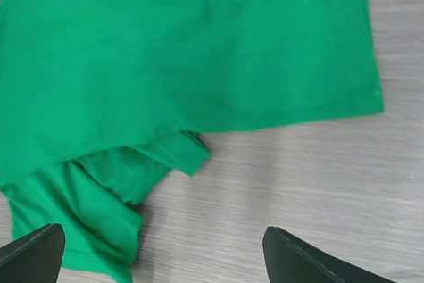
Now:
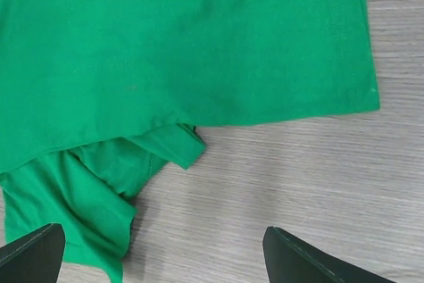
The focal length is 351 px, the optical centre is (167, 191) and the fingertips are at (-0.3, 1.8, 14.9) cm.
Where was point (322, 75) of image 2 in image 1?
[325, 79]
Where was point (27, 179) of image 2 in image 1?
[32, 190]
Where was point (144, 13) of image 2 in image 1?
[143, 22]
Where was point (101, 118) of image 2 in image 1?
[103, 128]
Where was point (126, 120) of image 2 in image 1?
[128, 129]
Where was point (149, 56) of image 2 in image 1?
[150, 65]
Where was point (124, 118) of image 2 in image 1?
[126, 127]
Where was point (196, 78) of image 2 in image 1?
[198, 85]
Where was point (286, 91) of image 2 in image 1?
[289, 96]
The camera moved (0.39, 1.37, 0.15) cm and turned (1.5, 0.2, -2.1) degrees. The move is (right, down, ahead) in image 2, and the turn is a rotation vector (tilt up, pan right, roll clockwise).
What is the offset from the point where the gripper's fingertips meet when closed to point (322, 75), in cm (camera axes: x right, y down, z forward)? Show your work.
Same point in image 1: (325, 79)
Lens distortion: small
Without the rotation = (325, 79) rotated by (-1.5, -0.2, 2.1) degrees = (326, 95)
Shift in y = 95 − 75 = 20 px
Pixels from centre = 95 − 191 = -96 px
Depth = (focal length × move down − pixels from centre × move ahead) ÷ shift = (351 × 1.37 − (-96) × 0.15) ÷ 20 = (480.87 − (-14.4)) ÷ 20 = 495.27 ÷ 20 = 24.8 cm
Right of the camera ≈ 11.1 cm
Down from the camera ≈ -8.3 cm
From the fingertips = (right, down, depth) − fingertips = (11.1, -8.3, 24.8) − (-0.3, 1.8, 14.9) = (11.4, -10.1, 9.9) cm
Between the fingers? no
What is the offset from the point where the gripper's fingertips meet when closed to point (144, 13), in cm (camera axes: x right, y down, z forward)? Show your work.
Same point in image 1: (143, 22)
Lens distortion: small
Without the rotation = (143, 22) rotated by (-1.5, -0.2, 2.1) degrees = (148, 32)
Shift in y = 32 − 13 = 19 px
Pixels from centre = 32 − 191 = -159 px
Depth = (focal length × move down − pixels from centre × move ahead) ÷ shift = (351 × 1.37 − (-159) × 0.15) ÷ 19 = (480.87 − (-23.85)) ÷ 19 = 504.72 ÷ 19 = 26.6 cm
Right of the camera = (x − centre x) × depth ÷ focal length = (144 − 167) × 26.6 ÷ 351 = -1.7 cm
Down from the camera = (y − centre y) × depth ÷ focal length = (13 − 191) × 26.6 ÷ 351 = -13.5 cm
From the fingertips = (right, down, depth) − fingertips = (-1.7, -13.5, 26.6) − (-0.3, 1.8, 14.9) = (-1.4, -15.3, 11.7) cm
Between the fingers? no
